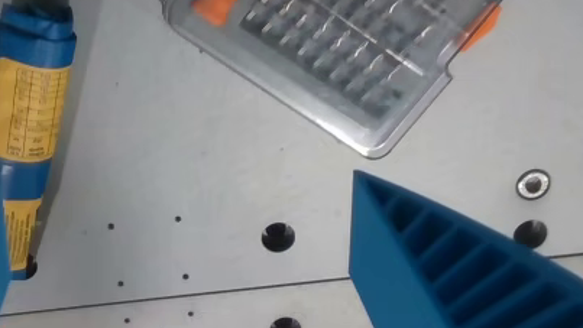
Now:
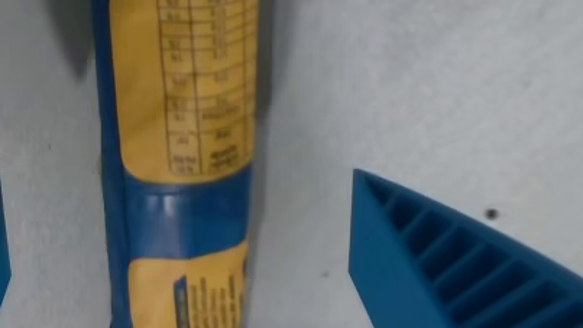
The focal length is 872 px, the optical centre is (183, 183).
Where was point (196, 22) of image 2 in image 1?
[33, 84]
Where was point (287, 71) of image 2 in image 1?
[83, 118]
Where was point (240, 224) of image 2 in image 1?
[38, 189]
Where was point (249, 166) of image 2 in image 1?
[49, 160]
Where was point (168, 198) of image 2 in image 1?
[4, 166]
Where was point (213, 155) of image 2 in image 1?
[30, 149]
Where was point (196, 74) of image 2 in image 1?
[29, 108]
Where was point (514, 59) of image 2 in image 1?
[198, 140]
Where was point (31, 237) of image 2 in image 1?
out of view
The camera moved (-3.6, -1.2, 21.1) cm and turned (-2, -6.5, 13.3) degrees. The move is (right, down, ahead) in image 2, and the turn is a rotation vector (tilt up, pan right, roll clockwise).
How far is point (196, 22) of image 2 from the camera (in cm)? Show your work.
Match in image 1: (33, 84)
Lens distortion: small
Without the rotation = (33, 84) rotated by (2, 6.5, -13.3) degrees = (110, 80)
Parallax in x = 110 - 196 = -86 px
Pixels from centre = 110 - 183 = -73 px
Depth = (focal length * move right - pixels from centre * move ahead) / parallax = (872 * (-3.6) - (-73) * 21.1) / (-86) = (-3139.2 - (-1540.3)) / (-86) = -1598.9 / (-86) = 18.6 cm
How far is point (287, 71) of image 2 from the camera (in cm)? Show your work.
Match in image 1: (83, 118)
Lens distortion: small
Without the rotation = (83, 118) rotated by (2, 6.5, -13.3) degrees = (166, 101)
Parallax in x = 166 - 287 = -121 px
Pixels from centre = 166 - 183 = -17 px
Depth = (focal length * move right - pixels from centre * move ahead) / parallax = (872 * (-3.6) - (-17) * 21.1) / (-121) = (-3139.2 - (-358.7)) / (-121) = -2780.5 / (-121) = 23.0 cm
